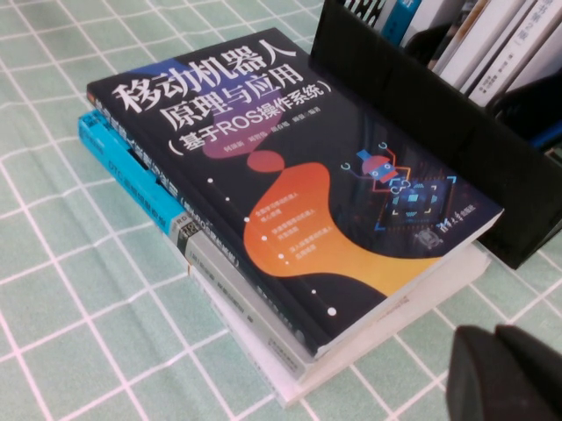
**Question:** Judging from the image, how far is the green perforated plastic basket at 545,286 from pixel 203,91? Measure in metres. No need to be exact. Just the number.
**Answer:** green perforated plastic basket not visible

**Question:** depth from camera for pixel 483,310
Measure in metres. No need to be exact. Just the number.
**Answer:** 0.34

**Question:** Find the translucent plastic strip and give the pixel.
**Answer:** no translucent plastic strip in view

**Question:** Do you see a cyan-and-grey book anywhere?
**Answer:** yes

